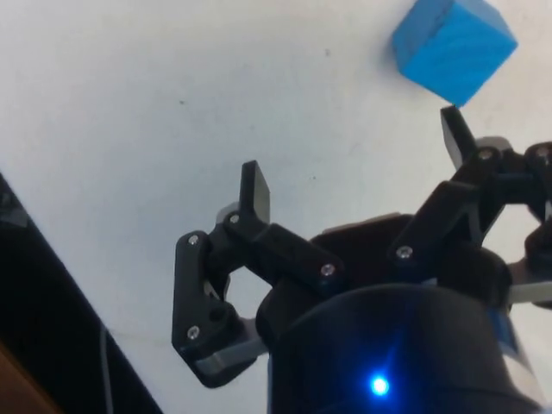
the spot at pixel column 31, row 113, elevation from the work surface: 0.0 cm
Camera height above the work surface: 34.4 cm
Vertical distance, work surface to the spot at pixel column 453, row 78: 5.0 cm
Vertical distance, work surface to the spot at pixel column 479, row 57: 5.0 cm
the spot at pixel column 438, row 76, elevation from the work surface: 5.0 cm
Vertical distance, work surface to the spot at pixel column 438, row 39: 5.0 cm
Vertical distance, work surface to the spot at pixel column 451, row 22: 5.0 cm
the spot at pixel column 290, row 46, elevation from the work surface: 0.0 cm
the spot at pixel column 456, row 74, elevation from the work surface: 5.0 cm
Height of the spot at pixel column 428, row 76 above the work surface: 5.0 cm
